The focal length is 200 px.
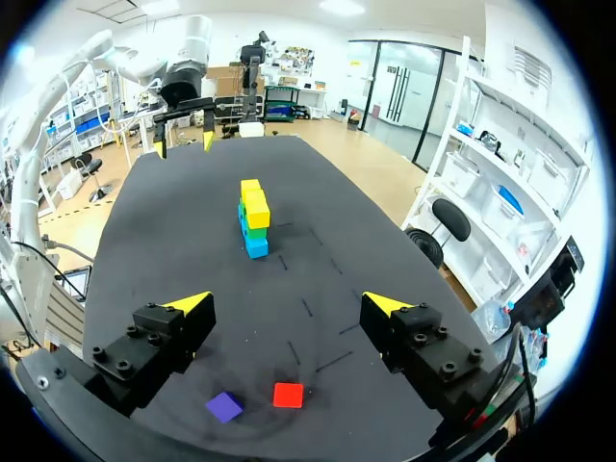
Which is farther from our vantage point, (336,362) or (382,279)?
(382,279)

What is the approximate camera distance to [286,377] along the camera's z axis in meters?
0.200

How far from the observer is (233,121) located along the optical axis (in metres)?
3.257

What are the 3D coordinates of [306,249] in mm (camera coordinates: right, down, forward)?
(20, 45, 365)

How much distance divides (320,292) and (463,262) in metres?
1.566

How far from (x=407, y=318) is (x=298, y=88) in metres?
4.614

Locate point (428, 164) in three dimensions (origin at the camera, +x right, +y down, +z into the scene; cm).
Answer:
(234.6, -107.3, 291.4)

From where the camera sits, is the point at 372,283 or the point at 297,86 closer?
the point at 372,283

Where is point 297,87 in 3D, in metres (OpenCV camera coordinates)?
(0.051, -2.991, 3.683)

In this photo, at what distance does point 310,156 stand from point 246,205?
17.54 inches

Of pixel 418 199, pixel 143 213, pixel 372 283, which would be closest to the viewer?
pixel 372 283

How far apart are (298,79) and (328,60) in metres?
0.960

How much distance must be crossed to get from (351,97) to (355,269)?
5077 millimetres

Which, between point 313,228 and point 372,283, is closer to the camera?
point 372,283

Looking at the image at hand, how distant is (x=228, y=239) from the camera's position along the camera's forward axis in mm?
359

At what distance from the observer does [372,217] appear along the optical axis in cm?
46.2

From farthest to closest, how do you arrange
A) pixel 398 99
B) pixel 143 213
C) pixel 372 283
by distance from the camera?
pixel 398 99 → pixel 143 213 → pixel 372 283

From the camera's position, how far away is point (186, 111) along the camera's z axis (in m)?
0.313

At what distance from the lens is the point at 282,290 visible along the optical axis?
0.297m

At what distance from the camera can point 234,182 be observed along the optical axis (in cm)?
50.2

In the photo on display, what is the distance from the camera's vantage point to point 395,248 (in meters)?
0.390

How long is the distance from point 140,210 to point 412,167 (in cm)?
361.5

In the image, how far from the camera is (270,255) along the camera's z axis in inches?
13.60
